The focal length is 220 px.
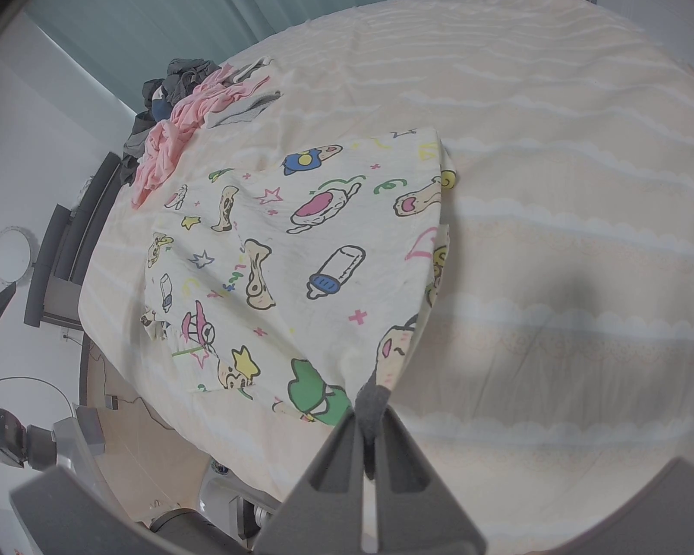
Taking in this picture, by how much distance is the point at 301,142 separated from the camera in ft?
0.818

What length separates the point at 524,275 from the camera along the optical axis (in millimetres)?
124

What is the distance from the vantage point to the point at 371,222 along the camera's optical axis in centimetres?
13.2

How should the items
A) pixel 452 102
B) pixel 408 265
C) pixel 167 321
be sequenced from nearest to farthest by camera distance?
pixel 408 265 < pixel 167 321 < pixel 452 102

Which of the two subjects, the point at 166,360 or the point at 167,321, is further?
the point at 166,360

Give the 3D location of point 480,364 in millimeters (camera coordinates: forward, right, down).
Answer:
(119, 83, 54)

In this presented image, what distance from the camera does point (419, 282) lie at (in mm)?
98

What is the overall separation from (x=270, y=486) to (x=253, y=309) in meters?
0.160

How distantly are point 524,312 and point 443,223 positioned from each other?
3.38 inches

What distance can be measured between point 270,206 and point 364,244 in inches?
3.45

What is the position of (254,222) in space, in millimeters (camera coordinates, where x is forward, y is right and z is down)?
(156, -67, -40)

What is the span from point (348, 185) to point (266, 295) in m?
0.094

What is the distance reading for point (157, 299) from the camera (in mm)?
166

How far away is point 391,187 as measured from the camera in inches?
5.48

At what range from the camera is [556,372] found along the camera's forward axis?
9.8 cm

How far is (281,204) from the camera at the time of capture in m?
0.166

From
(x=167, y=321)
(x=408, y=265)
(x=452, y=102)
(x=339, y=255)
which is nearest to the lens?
(x=408, y=265)

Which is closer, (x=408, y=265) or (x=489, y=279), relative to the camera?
(x=408, y=265)

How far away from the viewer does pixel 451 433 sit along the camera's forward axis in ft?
0.366

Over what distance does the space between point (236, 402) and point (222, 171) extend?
23.4 cm

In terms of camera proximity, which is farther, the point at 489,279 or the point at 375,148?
the point at 375,148

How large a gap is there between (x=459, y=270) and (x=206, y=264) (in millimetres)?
194

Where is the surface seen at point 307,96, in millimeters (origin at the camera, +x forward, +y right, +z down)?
(292, -66, -280)
